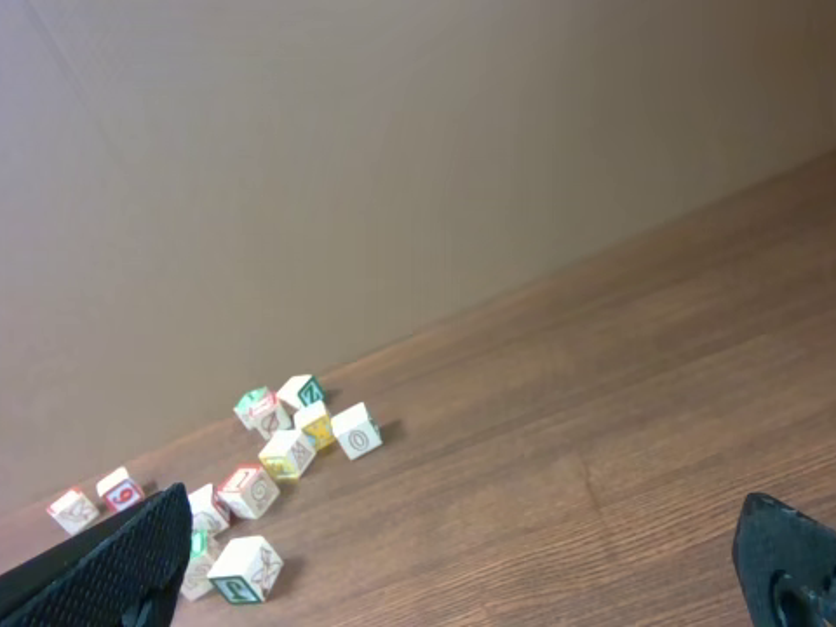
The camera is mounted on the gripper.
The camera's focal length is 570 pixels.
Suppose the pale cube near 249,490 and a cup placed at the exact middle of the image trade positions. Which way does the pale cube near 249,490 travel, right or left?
right
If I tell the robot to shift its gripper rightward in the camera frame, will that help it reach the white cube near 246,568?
no
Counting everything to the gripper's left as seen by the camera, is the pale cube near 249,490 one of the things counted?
yes
